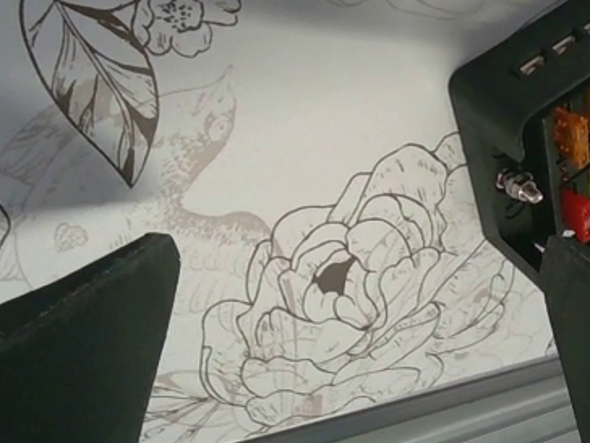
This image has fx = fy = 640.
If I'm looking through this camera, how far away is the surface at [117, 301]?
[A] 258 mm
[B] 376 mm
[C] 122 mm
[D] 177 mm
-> [C]
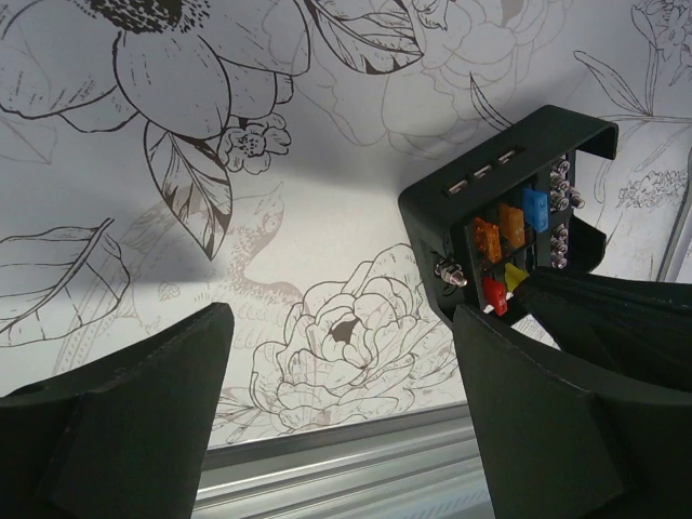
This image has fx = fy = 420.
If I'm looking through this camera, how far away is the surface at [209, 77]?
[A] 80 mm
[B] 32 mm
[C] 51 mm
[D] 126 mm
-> [D]
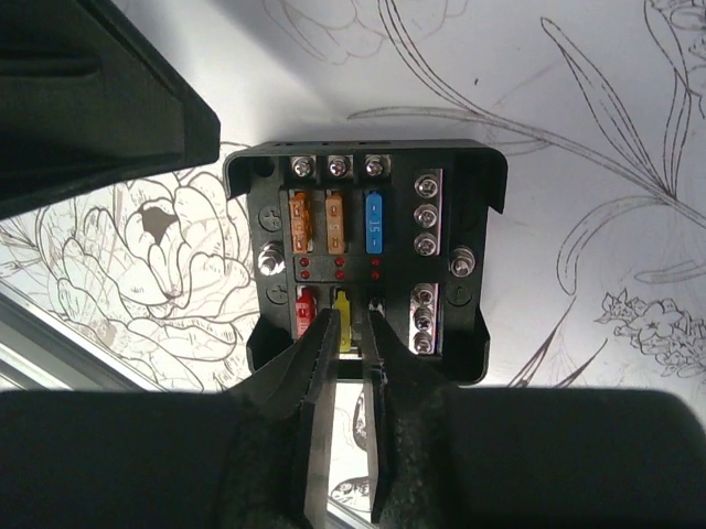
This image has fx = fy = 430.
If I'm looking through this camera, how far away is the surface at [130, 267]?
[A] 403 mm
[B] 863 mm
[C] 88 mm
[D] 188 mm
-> [D]
